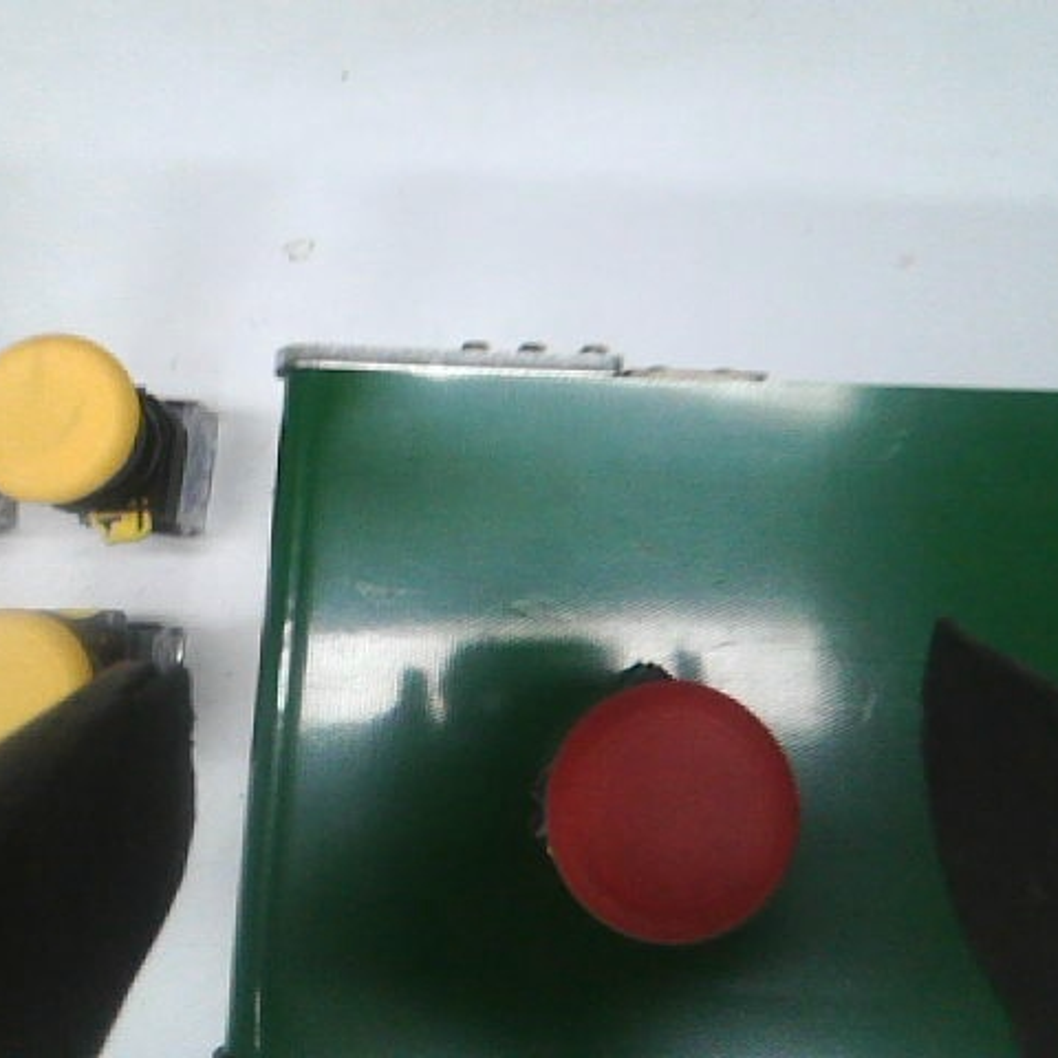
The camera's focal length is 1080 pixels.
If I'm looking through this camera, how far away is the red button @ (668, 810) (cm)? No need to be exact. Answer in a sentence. The z-distance from the camera to the red button @ (668, 810) is 15 centimeters.
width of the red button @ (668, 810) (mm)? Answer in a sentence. The red button @ (668, 810) measures 35 millimeters across.
